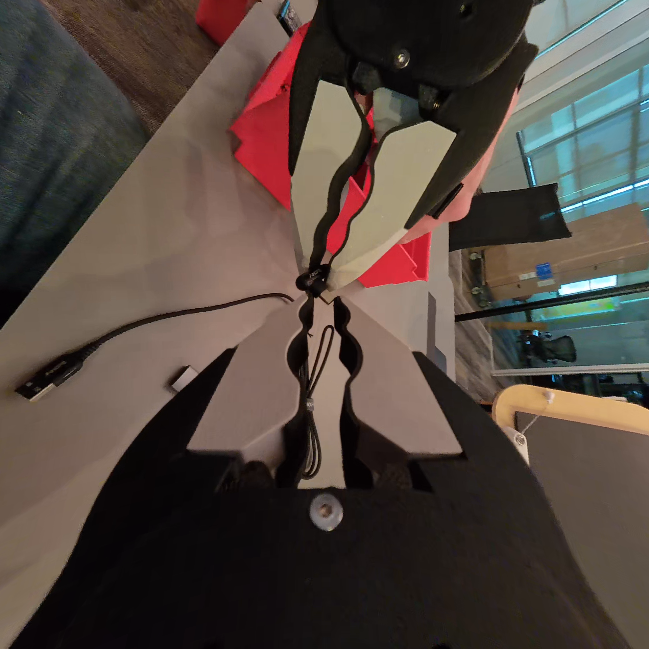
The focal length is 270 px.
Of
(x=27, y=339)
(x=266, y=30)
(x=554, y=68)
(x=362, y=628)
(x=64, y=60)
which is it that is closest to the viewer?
(x=362, y=628)

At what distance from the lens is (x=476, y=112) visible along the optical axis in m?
0.11

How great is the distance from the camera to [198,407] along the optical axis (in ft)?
0.24

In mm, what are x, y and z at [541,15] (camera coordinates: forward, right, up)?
(3357, 2673, 3807)

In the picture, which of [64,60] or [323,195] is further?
[64,60]

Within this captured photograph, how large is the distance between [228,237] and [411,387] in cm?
26.1

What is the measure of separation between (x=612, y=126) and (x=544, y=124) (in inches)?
36.89

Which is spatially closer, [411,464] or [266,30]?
[411,464]

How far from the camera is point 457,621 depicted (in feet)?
0.13

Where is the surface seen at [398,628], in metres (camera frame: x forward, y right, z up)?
(0.038, 0.010, -0.042)

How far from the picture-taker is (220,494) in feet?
0.17

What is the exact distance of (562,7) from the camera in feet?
10.70

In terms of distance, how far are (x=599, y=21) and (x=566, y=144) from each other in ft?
4.85

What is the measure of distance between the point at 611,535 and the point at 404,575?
0.45 m

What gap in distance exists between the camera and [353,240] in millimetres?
136

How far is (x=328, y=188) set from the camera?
13.3 centimetres

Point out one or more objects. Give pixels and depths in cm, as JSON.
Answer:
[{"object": "red bin", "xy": [263, 140], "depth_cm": 27.3}]

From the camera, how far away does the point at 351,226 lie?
134 mm
